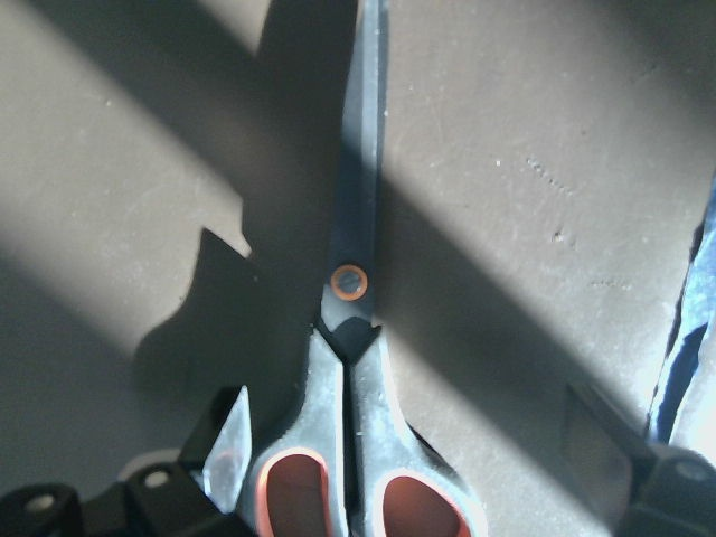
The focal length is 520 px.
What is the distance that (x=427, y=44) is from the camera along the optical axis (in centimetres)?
14.3

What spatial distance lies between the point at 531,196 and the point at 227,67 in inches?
3.69

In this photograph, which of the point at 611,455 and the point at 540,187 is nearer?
the point at 611,455

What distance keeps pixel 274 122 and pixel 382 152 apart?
0.104 feet

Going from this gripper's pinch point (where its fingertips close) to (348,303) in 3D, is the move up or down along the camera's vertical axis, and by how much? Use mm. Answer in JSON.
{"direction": "up", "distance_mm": 28}

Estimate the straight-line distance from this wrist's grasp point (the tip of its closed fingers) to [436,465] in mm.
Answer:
26

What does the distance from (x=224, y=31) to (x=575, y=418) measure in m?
0.14

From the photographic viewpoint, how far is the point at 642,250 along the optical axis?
156 millimetres

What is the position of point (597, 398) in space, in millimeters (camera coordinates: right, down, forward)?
(58, 33, 132)

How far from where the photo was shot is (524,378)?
0.17 meters

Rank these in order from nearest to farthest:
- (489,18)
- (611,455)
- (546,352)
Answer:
(611,455)
(489,18)
(546,352)

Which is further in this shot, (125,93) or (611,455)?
(125,93)

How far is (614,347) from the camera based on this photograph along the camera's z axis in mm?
163

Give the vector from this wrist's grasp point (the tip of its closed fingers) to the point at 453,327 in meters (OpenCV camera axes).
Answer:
(0.015, -0.020, 0.003)

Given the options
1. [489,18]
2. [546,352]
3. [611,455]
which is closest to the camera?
[611,455]

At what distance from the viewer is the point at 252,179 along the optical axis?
15.2 cm

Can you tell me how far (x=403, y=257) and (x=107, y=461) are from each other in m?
0.12

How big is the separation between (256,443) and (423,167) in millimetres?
102

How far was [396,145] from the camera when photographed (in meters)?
0.15

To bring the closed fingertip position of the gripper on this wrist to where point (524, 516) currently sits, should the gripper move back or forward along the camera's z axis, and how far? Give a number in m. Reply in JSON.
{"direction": "forward", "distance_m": 0.019}

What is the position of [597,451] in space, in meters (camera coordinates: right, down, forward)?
(0.052, 0.042, 0.119)

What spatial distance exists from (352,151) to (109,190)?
7.3 cm

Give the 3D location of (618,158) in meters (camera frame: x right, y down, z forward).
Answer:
(0.072, -0.031, 0.150)

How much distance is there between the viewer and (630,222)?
6.05 inches

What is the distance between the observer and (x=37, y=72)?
0.15 metres

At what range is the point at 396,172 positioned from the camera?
0.15m
